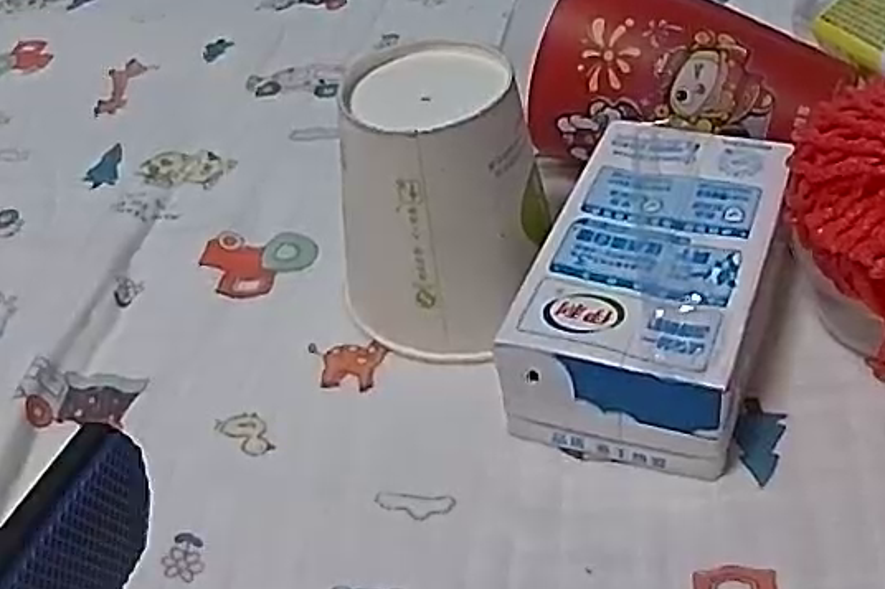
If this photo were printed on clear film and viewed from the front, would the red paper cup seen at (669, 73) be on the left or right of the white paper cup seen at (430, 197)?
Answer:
right
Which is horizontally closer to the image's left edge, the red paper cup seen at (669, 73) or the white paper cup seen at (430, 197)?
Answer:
the white paper cup
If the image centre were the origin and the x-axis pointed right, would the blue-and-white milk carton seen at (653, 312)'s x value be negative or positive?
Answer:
positive
